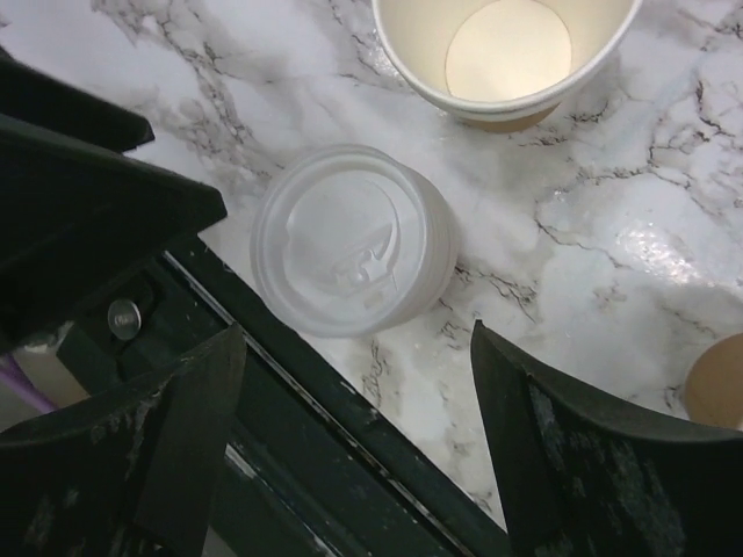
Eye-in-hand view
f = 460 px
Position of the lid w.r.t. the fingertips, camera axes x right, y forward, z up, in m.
(-0.004, 0.079, 0.041)
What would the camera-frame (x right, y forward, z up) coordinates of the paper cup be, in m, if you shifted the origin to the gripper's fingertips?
(0.078, 0.089, 0.140)
